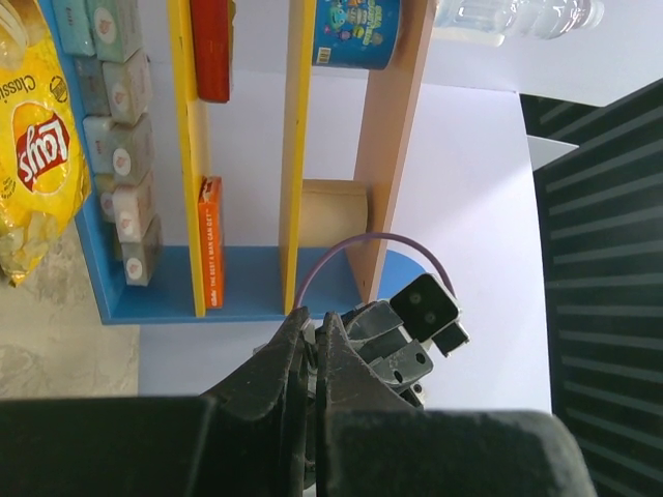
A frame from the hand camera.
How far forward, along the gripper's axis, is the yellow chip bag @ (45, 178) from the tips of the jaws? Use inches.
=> 8.7 in.
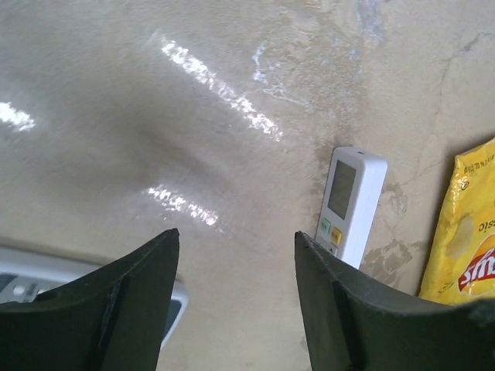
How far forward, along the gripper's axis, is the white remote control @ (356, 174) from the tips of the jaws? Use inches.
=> 2.1 in.
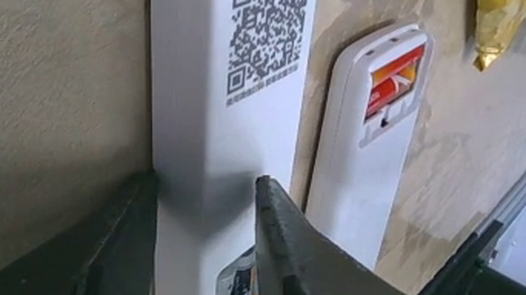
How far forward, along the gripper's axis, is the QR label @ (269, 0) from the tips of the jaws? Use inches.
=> 0.6 in.
